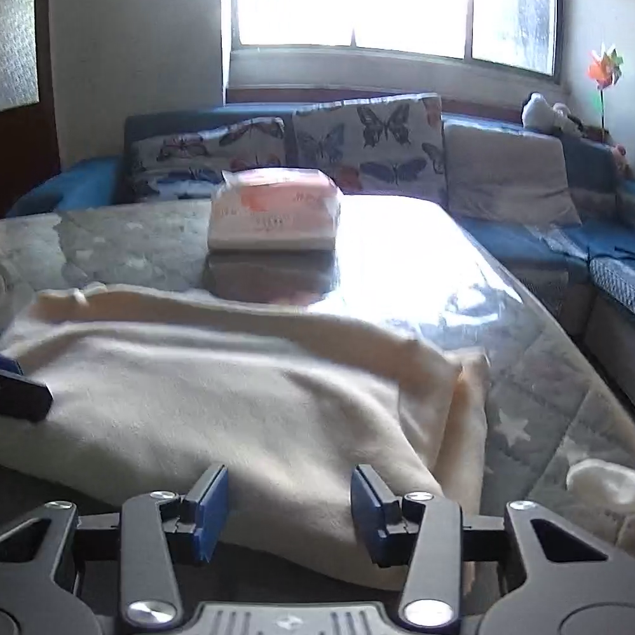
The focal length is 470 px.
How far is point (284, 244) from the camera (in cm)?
42.2
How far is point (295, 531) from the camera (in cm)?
15.8
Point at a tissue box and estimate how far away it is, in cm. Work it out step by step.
Position in the image: (269, 208)
Endpoints: (211, 209), (339, 208)
Apparent size = sqrt((339 - 211)**2 + (209 - 208)**2) = 128 px
Real size ~ 12.0 cm
Depth = focal length * real size / apparent size = 470 * 12.0 / 128 = 44.1 cm
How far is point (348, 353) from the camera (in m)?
0.251
